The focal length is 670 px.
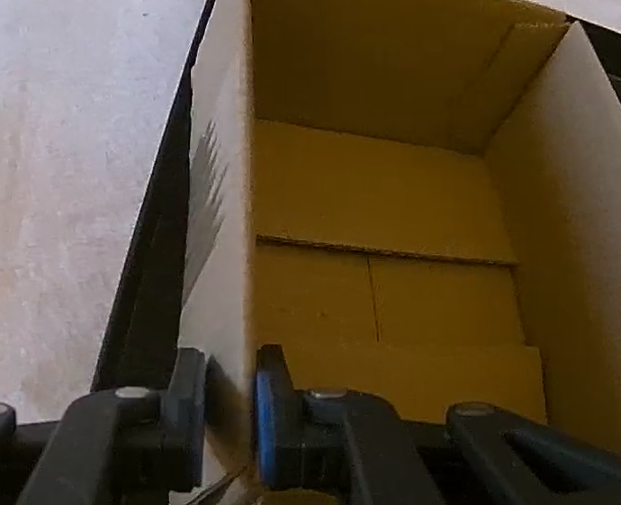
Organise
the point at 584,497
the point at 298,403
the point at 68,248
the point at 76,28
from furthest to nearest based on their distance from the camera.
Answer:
1. the point at 76,28
2. the point at 68,248
3. the point at 298,403
4. the point at 584,497

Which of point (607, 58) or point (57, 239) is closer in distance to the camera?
point (57, 239)

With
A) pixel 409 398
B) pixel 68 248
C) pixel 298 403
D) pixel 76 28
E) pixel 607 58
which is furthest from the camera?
pixel 607 58

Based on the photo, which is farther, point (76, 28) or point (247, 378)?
point (76, 28)

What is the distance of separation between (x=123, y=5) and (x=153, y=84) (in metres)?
0.07

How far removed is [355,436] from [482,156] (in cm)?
24.7

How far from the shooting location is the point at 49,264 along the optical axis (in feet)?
0.83

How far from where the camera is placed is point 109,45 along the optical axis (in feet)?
1.07

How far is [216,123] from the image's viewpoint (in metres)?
0.19

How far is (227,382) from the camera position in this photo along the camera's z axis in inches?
5.35

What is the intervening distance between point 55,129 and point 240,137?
163mm

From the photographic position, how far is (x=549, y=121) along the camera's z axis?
27.3 cm

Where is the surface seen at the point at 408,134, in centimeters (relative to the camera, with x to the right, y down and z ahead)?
(4.5, -5.3, 30.2)

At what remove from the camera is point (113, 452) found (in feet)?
0.28

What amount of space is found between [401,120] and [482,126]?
1.59 inches

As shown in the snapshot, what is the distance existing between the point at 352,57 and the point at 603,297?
0.451 feet

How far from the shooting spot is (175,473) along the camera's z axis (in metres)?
0.10

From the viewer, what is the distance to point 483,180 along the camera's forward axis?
1.005ft

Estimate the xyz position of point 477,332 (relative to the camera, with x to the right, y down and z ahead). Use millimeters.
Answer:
(67, 32, 263)

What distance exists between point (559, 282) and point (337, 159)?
10.7 cm

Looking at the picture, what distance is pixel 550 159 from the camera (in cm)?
27.0

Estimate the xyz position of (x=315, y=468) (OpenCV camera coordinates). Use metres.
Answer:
(0.001, 0.033, 0.098)

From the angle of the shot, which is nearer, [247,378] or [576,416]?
[247,378]
